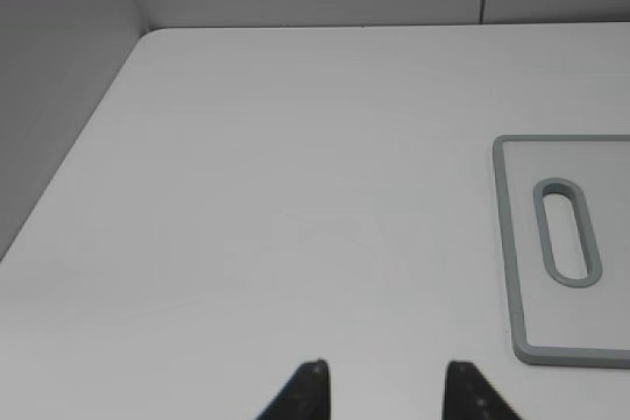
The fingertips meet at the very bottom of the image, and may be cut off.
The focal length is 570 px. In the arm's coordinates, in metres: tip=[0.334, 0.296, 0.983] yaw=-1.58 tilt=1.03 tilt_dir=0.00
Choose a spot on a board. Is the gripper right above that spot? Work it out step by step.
Board: at (518, 283)
Spot straight below the gripper: below the picture
Offset right in the picture ≈ 0.097 m
Offset up in the picture ≈ 0.187 m
Picture right, in the arm's axes = (cos(yaw), sin(yaw)) = (cos(-1.58), sin(-1.58)) = (-0.009, -1.000)
Picture up, in the arm's axes = (-sin(yaw), cos(yaw)) = (1.000, -0.009)
Move = offset right × picture right + offset up × picture up = 0.097 × (-0.009, -1.000) + 0.187 × (1.000, -0.009) = (0.186, -0.099) m
Goal = tip + move = (0.334, 0.296) + (0.186, -0.099) = (0.520, 0.197) m
Distance to move = √(0.186² + (-0.099)²) = 0.211 m
Lined up (within 0.02 m)? 0.211 ≥ 0.02, so no
